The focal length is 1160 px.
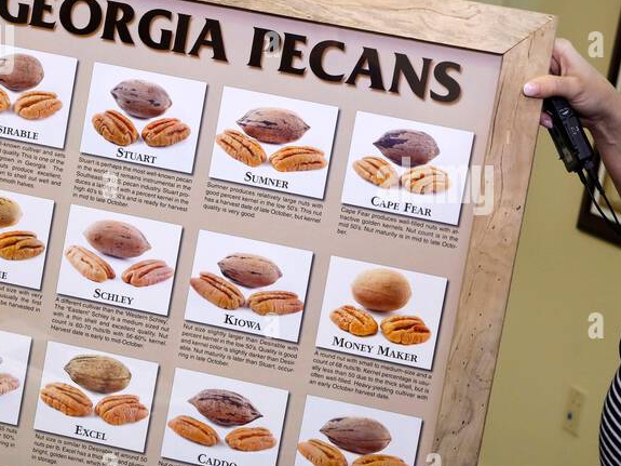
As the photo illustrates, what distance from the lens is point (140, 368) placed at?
1.33m

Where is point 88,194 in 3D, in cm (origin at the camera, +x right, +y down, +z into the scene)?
(-25, -4, 134)

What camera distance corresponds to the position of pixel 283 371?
1307 mm

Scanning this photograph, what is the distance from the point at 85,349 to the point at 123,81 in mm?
304

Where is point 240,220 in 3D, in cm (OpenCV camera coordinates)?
(-8, -1, 131)

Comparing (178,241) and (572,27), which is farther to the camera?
(572,27)

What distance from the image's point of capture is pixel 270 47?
1.31 m

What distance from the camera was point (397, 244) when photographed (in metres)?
1.28

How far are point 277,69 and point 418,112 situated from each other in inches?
6.5

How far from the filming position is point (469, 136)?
1.27 metres

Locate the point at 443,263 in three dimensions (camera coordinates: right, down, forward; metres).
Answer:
(0.15, 0.03, 1.28)

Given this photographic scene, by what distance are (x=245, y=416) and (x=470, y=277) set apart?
296mm

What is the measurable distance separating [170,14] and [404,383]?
49 centimetres

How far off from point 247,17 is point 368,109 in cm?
17

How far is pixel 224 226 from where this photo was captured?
1.31 metres

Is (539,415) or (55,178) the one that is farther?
(539,415)

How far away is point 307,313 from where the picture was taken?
1300 mm

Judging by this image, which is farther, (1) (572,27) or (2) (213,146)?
(1) (572,27)

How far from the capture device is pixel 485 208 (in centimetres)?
126

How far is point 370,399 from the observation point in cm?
129

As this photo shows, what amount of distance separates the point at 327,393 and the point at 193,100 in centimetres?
36
